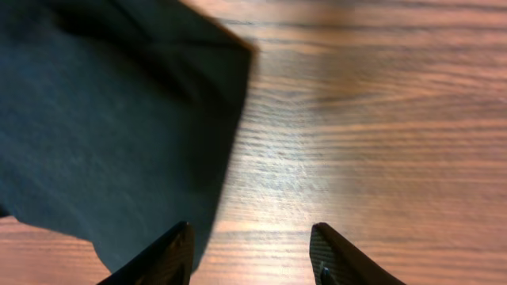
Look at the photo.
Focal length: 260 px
1. Does reaching the cloth at (x=123, y=71) mean moving the hand left or right?
A. right B. left
B.
2. how far ahead along the gripper direction is the cloth at (x=123, y=71)
A. 6.2 centimeters B. 4.2 centimeters C. 2.8 centimeters
A.
